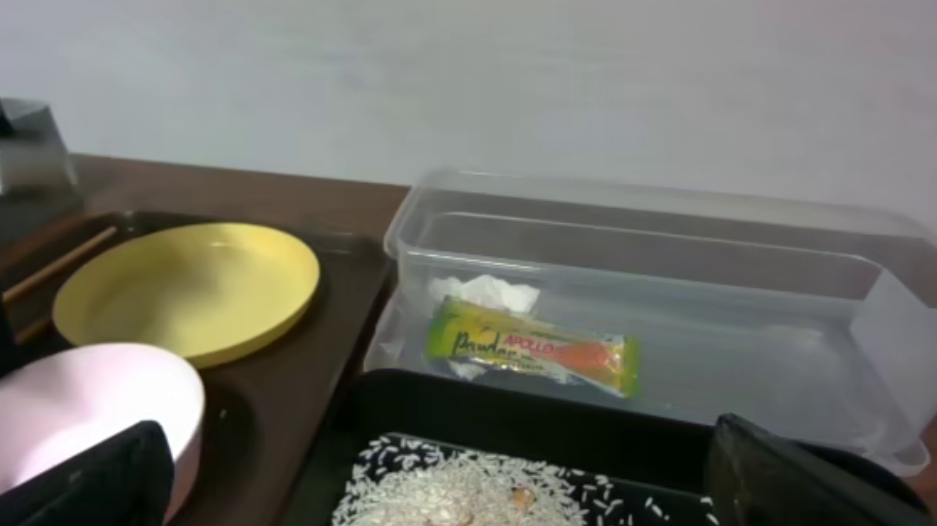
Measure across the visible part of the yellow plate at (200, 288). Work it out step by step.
True size ≈ 18.2 cm
Edge pixels: (57, 295), (312, 295)
Size in the image = 312 − 57 = 255 px
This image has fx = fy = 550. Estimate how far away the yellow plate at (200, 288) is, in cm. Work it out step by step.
Distance = focal length × true size ÷ size in the image = 550 × 18.2 ÷ 255 = 39.3 cm
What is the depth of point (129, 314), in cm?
39.6
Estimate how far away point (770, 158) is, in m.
0.532
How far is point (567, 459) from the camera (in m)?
0.290
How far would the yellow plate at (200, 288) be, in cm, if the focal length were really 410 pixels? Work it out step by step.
Distance = focal length × true size ÷ size in the image = 410 × 18.2 ÷ 255 = 29.3 cm
